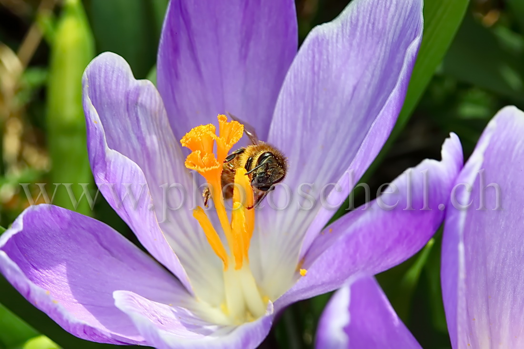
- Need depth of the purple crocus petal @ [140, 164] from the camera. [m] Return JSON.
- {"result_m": 0.100}
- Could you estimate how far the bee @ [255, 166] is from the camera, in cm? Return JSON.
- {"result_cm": 10.0}
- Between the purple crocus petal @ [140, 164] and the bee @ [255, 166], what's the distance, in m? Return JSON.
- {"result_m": 0.012}
